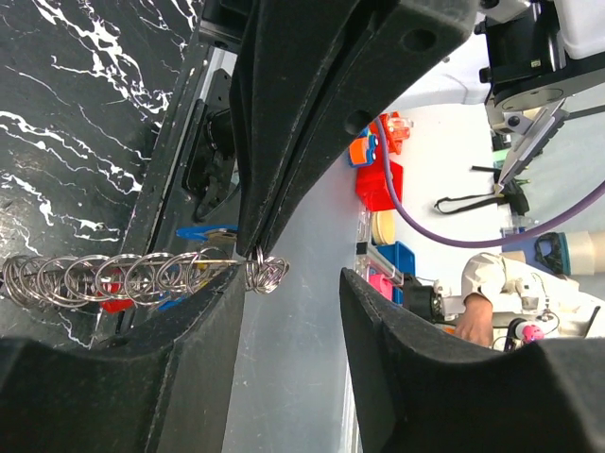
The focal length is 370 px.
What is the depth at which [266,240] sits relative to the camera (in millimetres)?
155

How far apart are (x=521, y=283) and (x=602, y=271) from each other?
1518mm

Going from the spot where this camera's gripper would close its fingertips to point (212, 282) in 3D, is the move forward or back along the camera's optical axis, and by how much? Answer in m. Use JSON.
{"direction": "back", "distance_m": 0.028}

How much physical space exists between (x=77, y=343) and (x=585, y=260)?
2471mm

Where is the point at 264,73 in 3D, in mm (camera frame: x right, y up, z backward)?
(-9, 44, -104)

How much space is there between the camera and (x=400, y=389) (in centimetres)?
6.3

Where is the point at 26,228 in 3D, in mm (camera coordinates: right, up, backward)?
(-226, 1, -307)

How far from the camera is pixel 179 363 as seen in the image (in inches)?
2.51

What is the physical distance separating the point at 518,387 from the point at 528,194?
9.496 ft

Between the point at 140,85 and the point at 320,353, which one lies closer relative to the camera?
the point at 140,85

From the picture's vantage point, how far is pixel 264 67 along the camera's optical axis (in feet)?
0.336

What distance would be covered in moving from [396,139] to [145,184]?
96.55 inches

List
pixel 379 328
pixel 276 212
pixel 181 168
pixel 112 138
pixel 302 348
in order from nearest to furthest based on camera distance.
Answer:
pixel 379 328, pixel 276 212, pixel 112 138, pixel 181 168, pixel 302 348

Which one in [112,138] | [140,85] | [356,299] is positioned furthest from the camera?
[140,85]

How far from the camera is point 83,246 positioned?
345 millimetres

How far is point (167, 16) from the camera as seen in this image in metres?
0.462

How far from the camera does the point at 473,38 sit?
361 millimetres

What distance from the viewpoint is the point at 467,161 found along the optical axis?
2523 millimetres

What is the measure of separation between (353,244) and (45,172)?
0.643m

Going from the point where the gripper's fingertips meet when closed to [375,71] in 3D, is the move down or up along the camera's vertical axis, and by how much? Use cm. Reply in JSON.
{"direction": "up", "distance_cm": 6.1}

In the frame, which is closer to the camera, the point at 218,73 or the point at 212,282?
the point at 212,282

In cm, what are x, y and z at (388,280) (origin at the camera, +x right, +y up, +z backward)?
(24.8, -13.7, -99.2)

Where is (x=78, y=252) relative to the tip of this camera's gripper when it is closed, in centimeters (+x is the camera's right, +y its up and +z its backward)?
(-19.9, -0.3, -19.1)

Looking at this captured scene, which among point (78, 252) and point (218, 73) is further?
point (218, 73)

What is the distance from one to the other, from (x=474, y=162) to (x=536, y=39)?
7.900 ft

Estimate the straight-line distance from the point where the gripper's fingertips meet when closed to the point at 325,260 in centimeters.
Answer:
59.1

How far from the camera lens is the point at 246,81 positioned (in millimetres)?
141
